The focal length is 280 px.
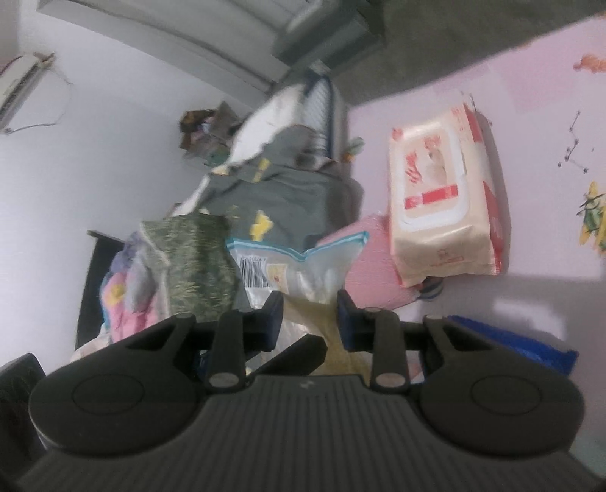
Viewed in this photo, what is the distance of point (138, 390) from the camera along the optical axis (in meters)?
0.046

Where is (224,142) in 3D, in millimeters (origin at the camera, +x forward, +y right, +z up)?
(2338, -744, 797)

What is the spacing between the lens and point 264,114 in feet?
1.801

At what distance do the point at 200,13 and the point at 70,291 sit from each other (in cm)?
244.1

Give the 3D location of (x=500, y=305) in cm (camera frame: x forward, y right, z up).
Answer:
(21.0, 17.4, -6.6)

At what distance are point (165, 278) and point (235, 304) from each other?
7.67 inches

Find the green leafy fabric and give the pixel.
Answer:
(189, 261)

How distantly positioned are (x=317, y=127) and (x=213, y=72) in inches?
89.28

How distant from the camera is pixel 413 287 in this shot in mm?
280

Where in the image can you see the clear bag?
[303,273]

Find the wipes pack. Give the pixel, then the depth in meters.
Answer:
[443,204], 0.233 meters

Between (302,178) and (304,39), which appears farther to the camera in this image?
(304,39)

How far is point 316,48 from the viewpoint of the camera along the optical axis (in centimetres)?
134.5

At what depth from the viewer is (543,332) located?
0.169m

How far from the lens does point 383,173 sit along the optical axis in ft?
1.157

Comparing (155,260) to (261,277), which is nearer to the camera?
(261,277)

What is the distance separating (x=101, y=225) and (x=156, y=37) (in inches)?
66.55

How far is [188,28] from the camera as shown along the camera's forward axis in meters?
1.778

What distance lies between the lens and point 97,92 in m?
1.895

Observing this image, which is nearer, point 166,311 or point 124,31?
point 166,311
